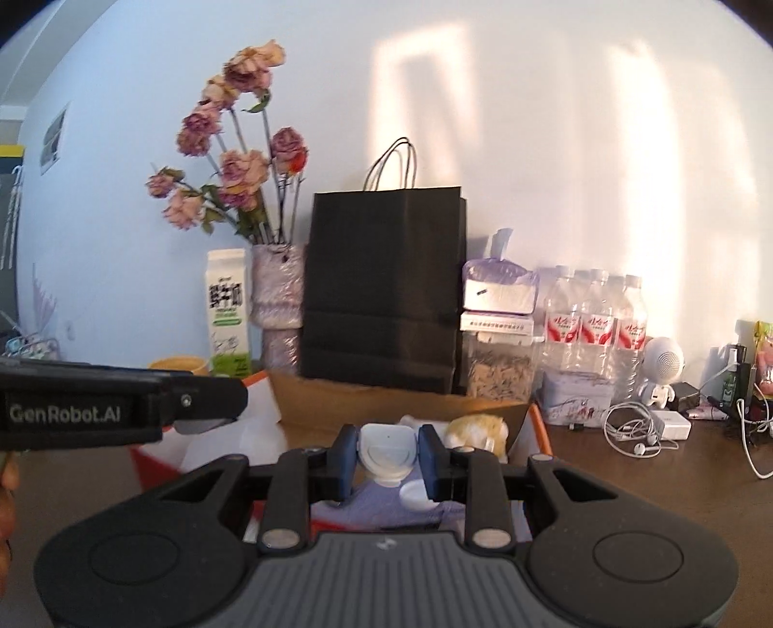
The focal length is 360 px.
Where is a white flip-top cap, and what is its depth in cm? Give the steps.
Position in the image: (387, 448)
Endpoints: (385, 486), (388, 424)
Span in the image = sqrt((388 - 385)^2 + (486 - 424)^2) = 62 px
True span ≈ 2.3 cm
Depth = focal length * true span / span in the image = 360 * 2.3 / 62 = 13.4 cm
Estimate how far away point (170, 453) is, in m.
0.27
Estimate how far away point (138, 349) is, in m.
0.94
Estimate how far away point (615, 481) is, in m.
0.32
